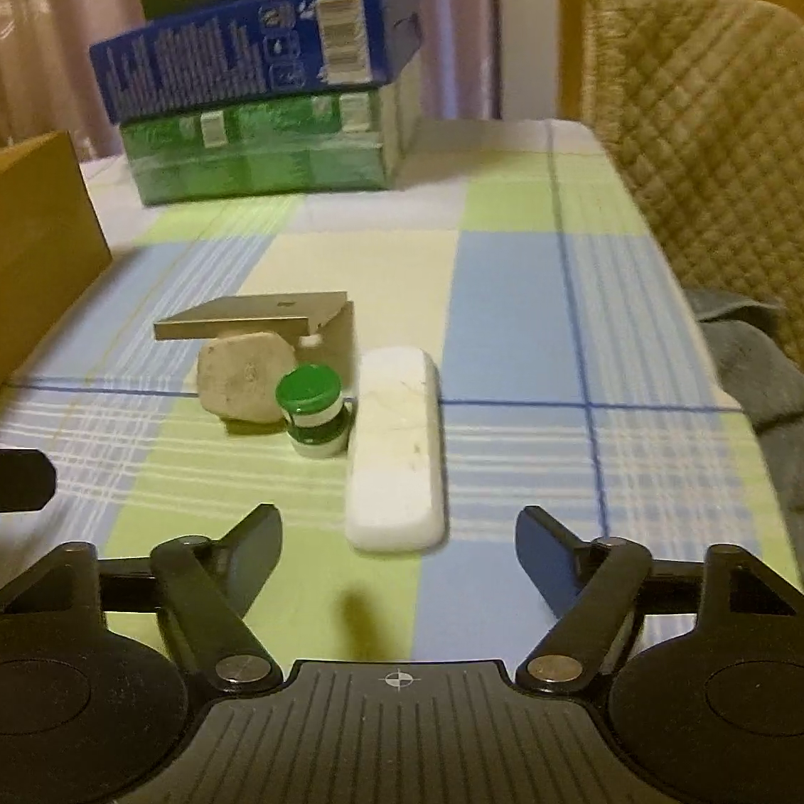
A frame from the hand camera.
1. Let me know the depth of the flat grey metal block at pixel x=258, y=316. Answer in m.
0.259 meters
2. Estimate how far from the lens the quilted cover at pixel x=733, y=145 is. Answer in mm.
474 millimeters
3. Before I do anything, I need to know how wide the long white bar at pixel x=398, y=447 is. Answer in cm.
4.1 centimeters
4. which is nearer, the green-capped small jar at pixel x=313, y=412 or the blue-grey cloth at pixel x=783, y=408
the green-capped small jar
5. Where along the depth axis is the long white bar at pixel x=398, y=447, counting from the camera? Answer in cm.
22.6 centimeters
